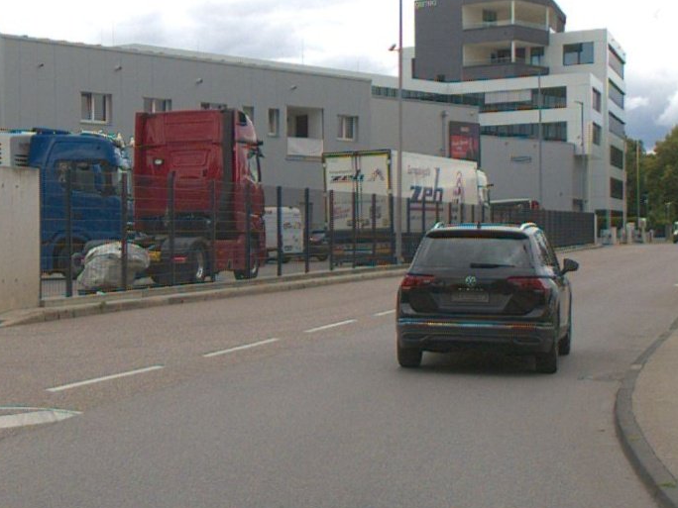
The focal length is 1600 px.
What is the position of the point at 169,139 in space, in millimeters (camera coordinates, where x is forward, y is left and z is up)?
(37658, 3998, 2583)

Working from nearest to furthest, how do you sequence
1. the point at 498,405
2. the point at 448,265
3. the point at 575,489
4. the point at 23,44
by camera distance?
the point at 575,489
the point at 498,405
the point at 448,265
the point at 23,44

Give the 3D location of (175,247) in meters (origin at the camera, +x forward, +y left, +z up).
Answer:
(31.77, 3.25, 0.13)

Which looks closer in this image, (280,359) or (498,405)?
(498,405)

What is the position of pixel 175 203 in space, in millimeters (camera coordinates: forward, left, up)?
(31707, 3241, 958)

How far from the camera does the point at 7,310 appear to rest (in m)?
24.3

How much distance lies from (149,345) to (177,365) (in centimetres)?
282

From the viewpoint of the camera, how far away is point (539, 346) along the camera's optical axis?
57.1ft

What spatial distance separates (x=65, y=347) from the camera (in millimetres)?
19961

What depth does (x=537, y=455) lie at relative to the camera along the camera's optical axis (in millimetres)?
11165

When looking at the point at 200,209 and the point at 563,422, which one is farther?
the point at 200,209

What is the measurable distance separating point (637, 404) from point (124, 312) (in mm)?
14605

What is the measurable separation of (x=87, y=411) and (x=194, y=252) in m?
19.4

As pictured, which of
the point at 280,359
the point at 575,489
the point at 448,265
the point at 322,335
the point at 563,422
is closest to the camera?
the point at 575,489

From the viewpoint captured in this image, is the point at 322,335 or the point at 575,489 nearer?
the point at 575,489

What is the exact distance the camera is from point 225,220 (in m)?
34.7

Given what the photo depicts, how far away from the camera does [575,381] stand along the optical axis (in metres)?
16.9

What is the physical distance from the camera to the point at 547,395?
50.5ft

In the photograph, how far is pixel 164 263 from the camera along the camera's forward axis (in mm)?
33995

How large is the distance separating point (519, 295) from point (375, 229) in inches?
1227

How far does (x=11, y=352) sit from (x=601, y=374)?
6.90 m

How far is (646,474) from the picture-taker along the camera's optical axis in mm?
10268

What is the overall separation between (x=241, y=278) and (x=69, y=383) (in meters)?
20.2
